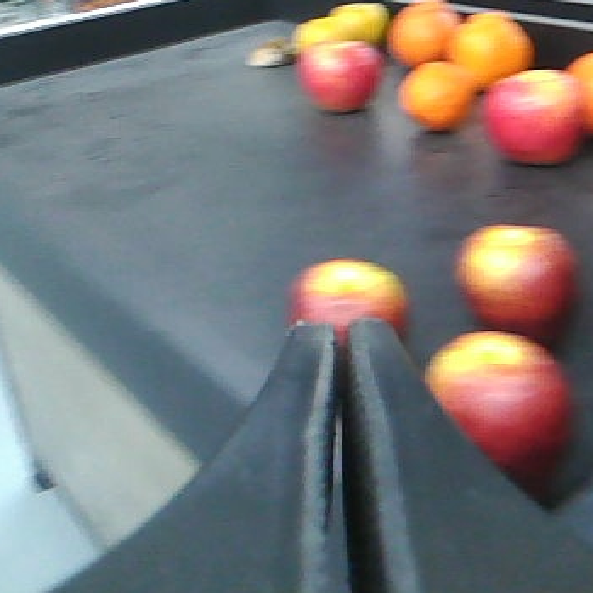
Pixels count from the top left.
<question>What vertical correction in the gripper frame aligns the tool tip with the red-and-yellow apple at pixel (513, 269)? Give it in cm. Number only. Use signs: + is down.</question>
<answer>17.4</answer>
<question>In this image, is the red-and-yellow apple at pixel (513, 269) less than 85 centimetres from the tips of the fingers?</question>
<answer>Yes</answer>
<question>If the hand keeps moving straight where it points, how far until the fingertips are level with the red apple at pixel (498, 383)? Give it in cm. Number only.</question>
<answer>25.0</answer>
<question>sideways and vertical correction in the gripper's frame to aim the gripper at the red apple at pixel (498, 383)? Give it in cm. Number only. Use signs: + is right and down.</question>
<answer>8.3, 17.5</answer>
